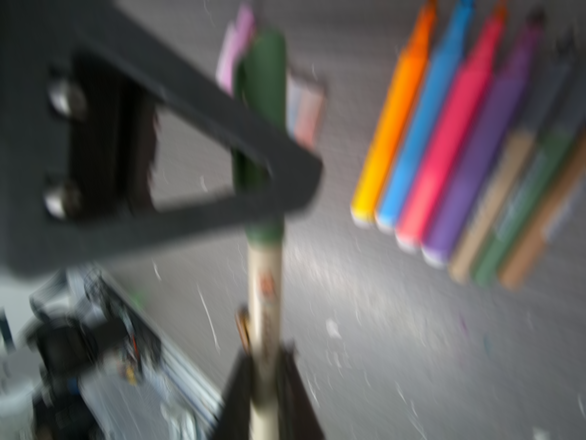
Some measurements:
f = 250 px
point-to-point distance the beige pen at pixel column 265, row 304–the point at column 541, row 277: 6.4 inches
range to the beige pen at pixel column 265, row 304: 3.0 inches
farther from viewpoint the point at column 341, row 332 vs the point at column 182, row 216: the point at column 341, row 332
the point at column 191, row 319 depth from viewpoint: 13.2 inches
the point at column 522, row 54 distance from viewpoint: 5.1 inches
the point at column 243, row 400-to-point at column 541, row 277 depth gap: 3.2 inches
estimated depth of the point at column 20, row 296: 20.2 inches
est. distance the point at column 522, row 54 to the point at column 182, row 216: 6.6 inches
